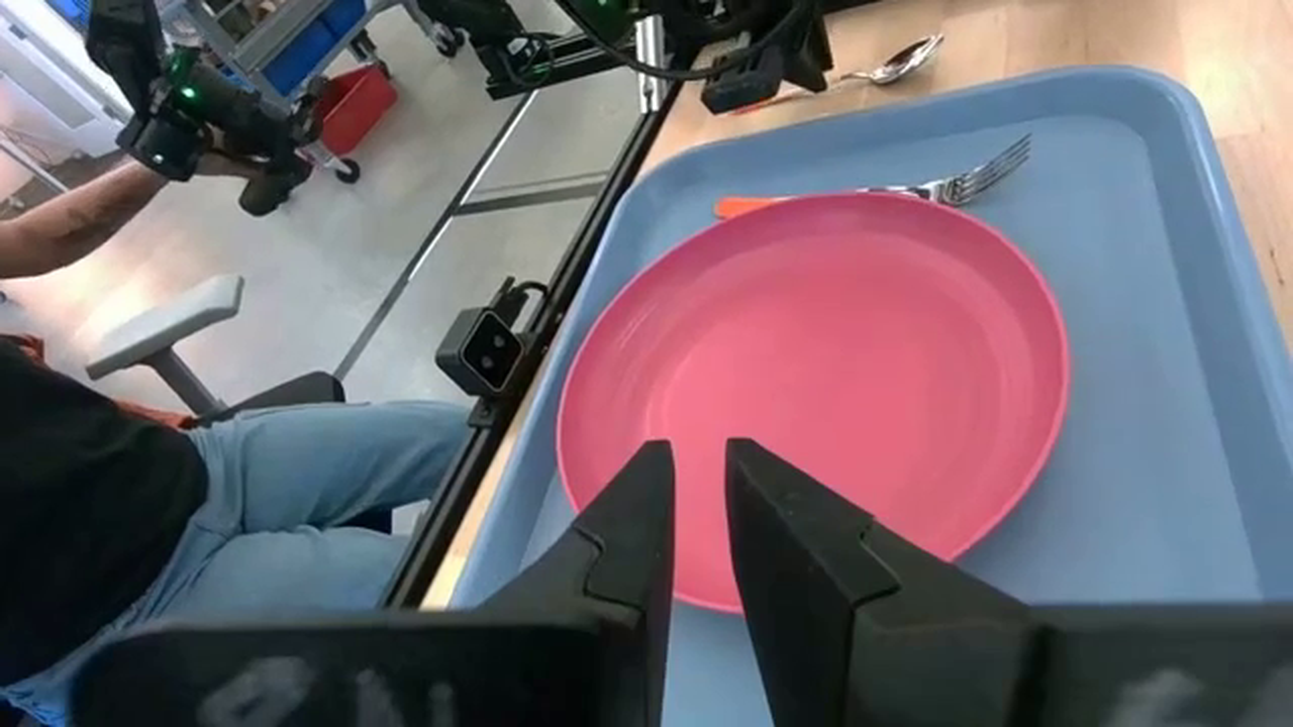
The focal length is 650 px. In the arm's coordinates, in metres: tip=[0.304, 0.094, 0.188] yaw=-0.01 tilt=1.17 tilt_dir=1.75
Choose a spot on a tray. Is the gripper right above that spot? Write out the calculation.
Tray: pixel (1146, 522)
Where the gripper would land: below the picture
Error right in the picture ≈ 0.111 m
Error up in the picture ≈ 0.065 m
Picture right, in the arm's axes = (cos(yaw), sin(yaw)) = (cos(-0.01), sin(-0.01)) = (1.000, -0.010)
Picture up, in the arm's axes = (-sin(yaw), cos(yaw)) = (0.010, 1.000)
Move = error right × picture right + error up × picture up = 0.111 × (1.000, -0.010) + 0.065 × (0.010, 1.000) = (0.112, 0.064) m
Goal = tip + move = (0.304, 0.094) + (0.112, 0.064) = (0.416, 0.158) m
Length of the move = √(0.112² + 0.064²) = 0.129 m
Lined up (within 0.02 m)? 0.129 ≥ 0.02, so no
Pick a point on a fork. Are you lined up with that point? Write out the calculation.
Fork: pixel (950, 190)
Where the gripper would land: below the picture
Error right in the picture ≈ 0.107 m
Error up in the picture ≈ 0.279 m
Picture right, in the arm's axes = (cos(yaw), sin(yaw)) = (cos(-0.01), sin(-0.01)) = (1.000, -0.010)
Picture up, in the arm's axes = (-sin(yaw), cos(yaw)) = (0.010, 1.000)
Move = error right × picture right + error up × picture up = 0.107 × (1.000, -0.010) + 0.279 × (0.010, 1.000) = (0.110, 0.278) m
Goal = tip + move = (0.304, 0.094) + (0.110, 0.278) = (0.414, 0.372) m
Length of the move = √(0.110² + 0.278²) = 0.299 m
Lined up (within 0.02 m)? 0.299 ≥ 0.02, so no
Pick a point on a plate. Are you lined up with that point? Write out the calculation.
Plate: pixel (837, 332)
Where the gripper would land: below the picture
Error right in the picture ≈ 0.021 m
Error up in the picture ≈ 0.201 m
Picture right, in the arm's axes = (cos(yaw), sin(yaw)) = (cos(-0.01), sin(-0.01)) = (1.000, -0.010)
Picture up, in the arm's axes = (-sin(yaw), cos(yaw)) = (0.010, 1.000)
Move = error right × picture right + error up × picture up = 0.021 × (1.000, -0.010) + 0.201 × (0.010, 1.000) = (0.023, 0.201) m
Goal = tip + move = (0.304, 0.094) + (0.023, 0.201) = (0.327, 0.295) m
Length of the move = √(0.023² + 0.201²) = 0.202 m
Lined up (within 0.02 m)? 0.202 ≥ 0.02, so no
